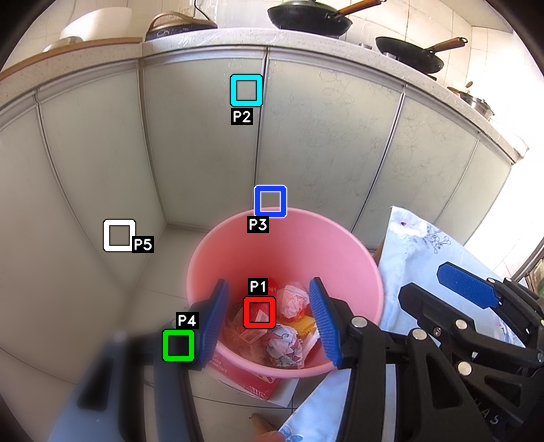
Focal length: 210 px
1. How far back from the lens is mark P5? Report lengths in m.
0.51 m
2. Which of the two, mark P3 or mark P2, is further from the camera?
Mark P3
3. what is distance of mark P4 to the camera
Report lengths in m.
0.06 m
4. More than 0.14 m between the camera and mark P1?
Yes
